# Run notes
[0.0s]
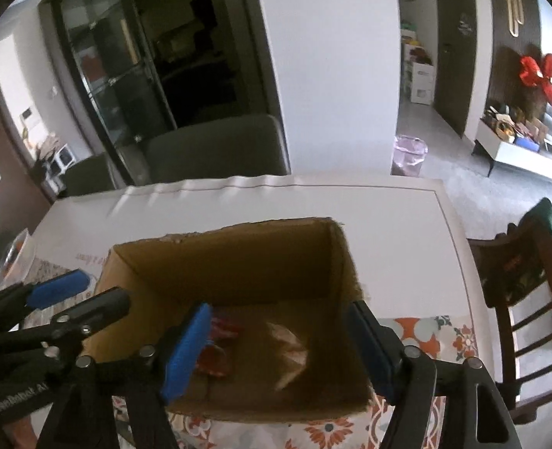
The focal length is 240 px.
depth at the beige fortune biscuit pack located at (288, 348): 0.21 m
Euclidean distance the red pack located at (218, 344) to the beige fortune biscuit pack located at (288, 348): 0.10 m
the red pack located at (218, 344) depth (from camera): 0.26 m
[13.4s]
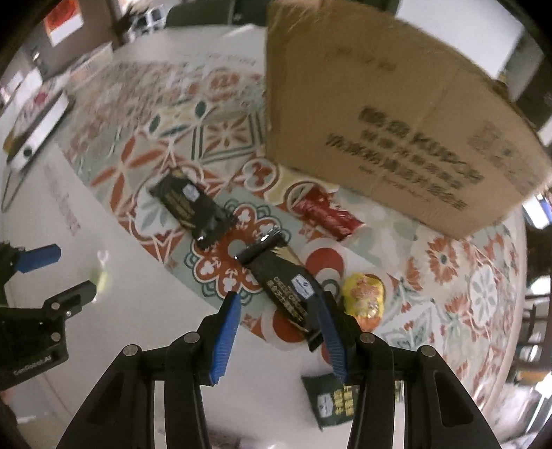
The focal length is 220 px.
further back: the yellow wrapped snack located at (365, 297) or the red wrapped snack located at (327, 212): the red wrapped snack
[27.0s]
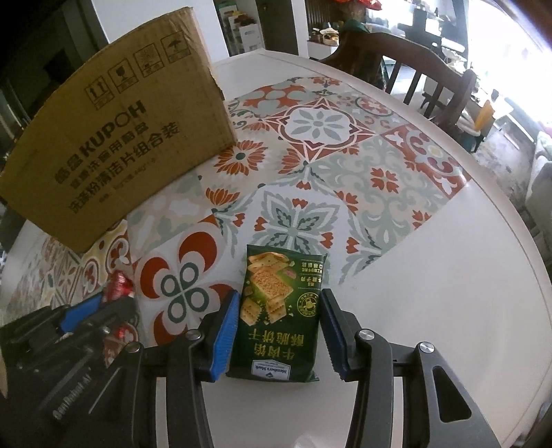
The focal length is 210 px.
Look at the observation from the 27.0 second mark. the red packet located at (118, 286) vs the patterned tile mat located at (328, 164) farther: the patterned tile mat
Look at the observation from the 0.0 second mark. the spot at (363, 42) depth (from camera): 0.78 m
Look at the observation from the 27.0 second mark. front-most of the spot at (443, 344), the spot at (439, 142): the spot at (443, 344)
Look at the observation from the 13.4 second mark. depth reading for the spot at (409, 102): 0.09 m
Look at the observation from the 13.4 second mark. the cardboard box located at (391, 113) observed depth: 0.11 m
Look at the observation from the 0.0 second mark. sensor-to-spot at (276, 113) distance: 1.13 m
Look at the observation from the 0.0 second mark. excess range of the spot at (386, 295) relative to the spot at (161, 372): 0.22 m
